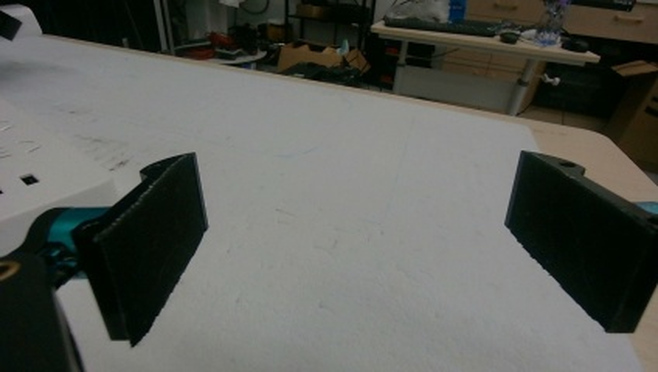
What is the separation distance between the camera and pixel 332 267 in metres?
0.176

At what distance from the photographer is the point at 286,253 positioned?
0.182 metres

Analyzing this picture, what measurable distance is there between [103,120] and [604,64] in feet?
8.361

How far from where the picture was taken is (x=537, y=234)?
3.38 inches

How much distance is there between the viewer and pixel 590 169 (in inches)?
13.51

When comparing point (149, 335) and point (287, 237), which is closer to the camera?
point (149, 335)

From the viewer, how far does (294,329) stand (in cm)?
14.4

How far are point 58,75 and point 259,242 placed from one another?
39.6 centimetres

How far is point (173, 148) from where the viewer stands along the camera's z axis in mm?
269

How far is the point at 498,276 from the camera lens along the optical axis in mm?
179

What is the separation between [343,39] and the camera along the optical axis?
2.998 meters

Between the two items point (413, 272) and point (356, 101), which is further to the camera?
point (356, 101)

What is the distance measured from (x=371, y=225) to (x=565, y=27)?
2.460 m

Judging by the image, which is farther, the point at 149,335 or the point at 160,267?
the point at 149,335

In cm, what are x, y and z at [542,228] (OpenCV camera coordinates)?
(5.4, 1.1, 8.4)

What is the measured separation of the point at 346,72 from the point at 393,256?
1.812m

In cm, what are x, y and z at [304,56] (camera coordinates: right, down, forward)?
(-17.4, -94.8, 247.5)

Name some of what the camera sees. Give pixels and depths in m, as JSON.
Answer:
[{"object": "power strip", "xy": [38, 182], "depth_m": 0.166}]
